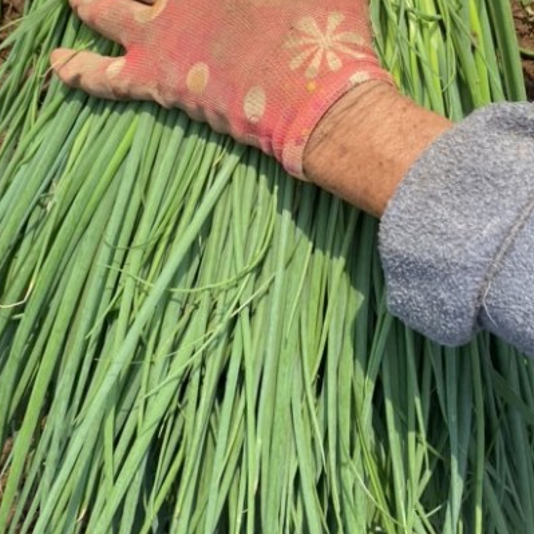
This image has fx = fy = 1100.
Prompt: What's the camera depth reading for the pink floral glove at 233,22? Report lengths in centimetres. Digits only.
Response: 60

